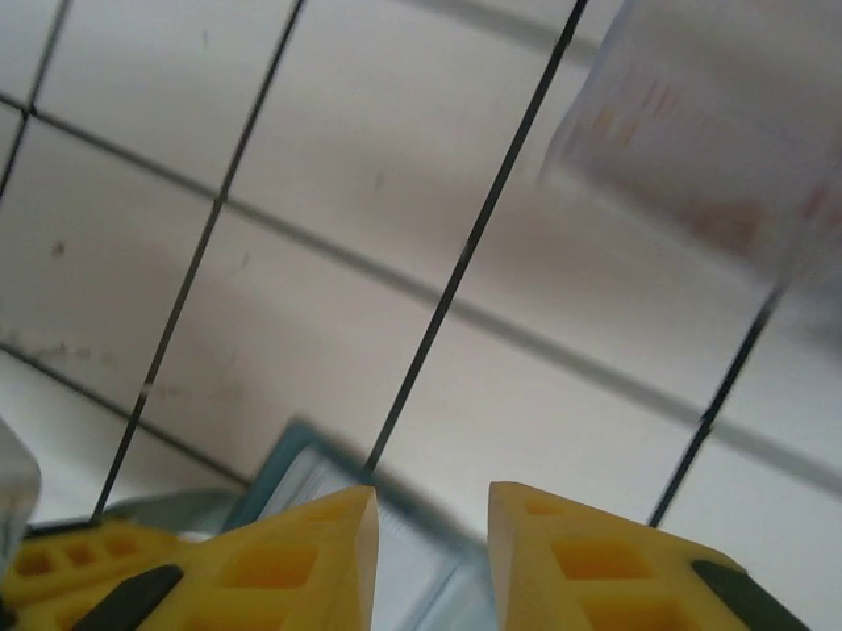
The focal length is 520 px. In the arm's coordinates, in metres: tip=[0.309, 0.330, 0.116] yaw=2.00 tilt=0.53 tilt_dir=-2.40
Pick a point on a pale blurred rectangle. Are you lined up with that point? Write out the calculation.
Pale blurred rectangle: pixel (696, 124)
Spot straight below the gripper: (479, 424)
Offset right in the picture ≈ 0.077 m
Offset up in the picture ≈ 0.102 m
Picture right, in the arm's axes = (cos(yaw), sin(yaw)) = (cos(2.00), sin(2.00)) = (-0.416, 0.909)
Picture up, in the arm's axes = (-sin(yaw), cos(yaw)) = (-0.909, -0.416)
Move = offset right × picture right + offset up × picture up = 0.077 × (-0.416, 0.909) + 0.102 × (-0.909, -0.416) = (-0.125, 0.028) m
Goal = tip + move = (0.309, 0.330) + (-0.125, 0.028) = (0.184, 0.358) m
Length of the move = √((-0.125)² + 0.028²) = 0.128 m
Lined up (within 0.02 m)? 0.128 ≥ 0.02, so no
